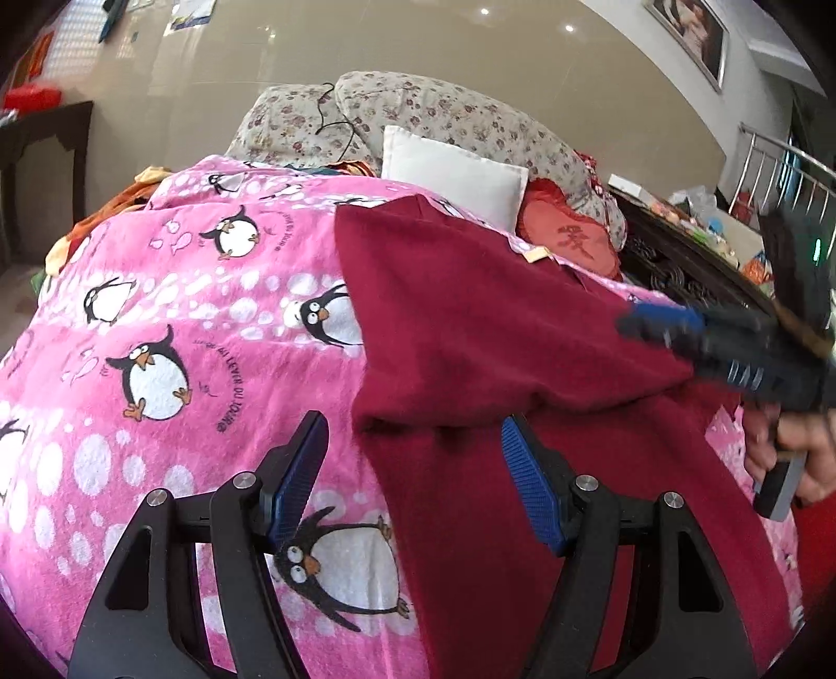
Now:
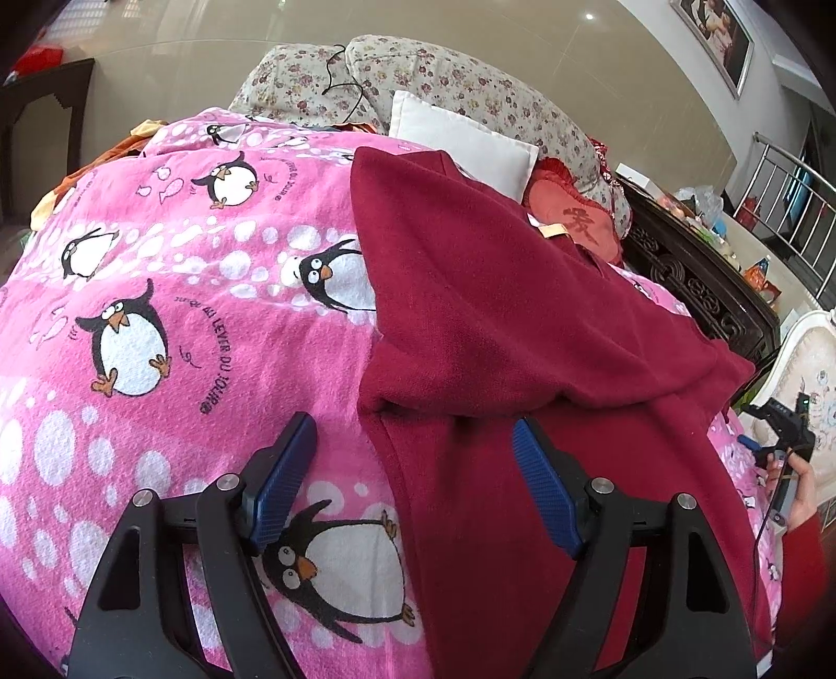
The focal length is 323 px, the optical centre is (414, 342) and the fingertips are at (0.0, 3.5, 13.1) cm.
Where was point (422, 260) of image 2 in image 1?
[401, 294]
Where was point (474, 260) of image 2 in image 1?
[449, 289]
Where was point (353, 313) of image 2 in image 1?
[349, 348]
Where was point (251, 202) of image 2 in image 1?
[254, 253]
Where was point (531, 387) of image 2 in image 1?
[509, 394]
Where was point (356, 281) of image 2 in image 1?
[349, 320]
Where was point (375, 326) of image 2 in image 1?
[365, 356]
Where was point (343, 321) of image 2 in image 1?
[340, 355]
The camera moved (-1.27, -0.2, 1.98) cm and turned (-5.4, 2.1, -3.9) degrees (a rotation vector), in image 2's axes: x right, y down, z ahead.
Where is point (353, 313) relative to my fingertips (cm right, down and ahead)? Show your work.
In image 1: (349, 348)
Lens distortion: small
With the camera's turn undone = (349, 348) rotated by (5.4, -2.1, 3.9) degrees = (337, 313)
Shift in x = 337 - 353 = -16 px
Pixels from centre = 337 - 414 = -77 px
Depth = (focal length * move right - pixels from centre * move ahead) / shift = (323 * (-1.27) - (-77) * 1.98) / (-16) = (-410.21 - (-152.46)) / (-16) = -257.75 / (-16) = 16.1 cm
Right of the camera = (x - centre x) * depth / focal length = (353 - 414) * 16.1 / 323 = -3.0 cm
Down from the camera = (y - centre y) * depth / focal length = (313 - 342) * 16.1 / 323 = -1.4 cm
Offset = (right, down, depth) - fingertips = (-3.0, -1.4, 16.1) - (0.0, 3.5, 13.1) = (-3.0, -4.9, 3.0) cm
Between the fingers? no
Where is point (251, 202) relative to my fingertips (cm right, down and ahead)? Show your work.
In image 1: (254, 253)
Lens distortion: too large to triangulate
Depth by eye ~ 16.3 cm
Right of the camera ~ -9.8 cm
Down from the camera ~ -8.4 cm
Offset = (right, down, depth) - fingertips = (-9.8, -8.4, 16.3) - (0.0, 3.5, 13.1) = (-9.8, -11.9, 3.2) cm
Between the fingers? no
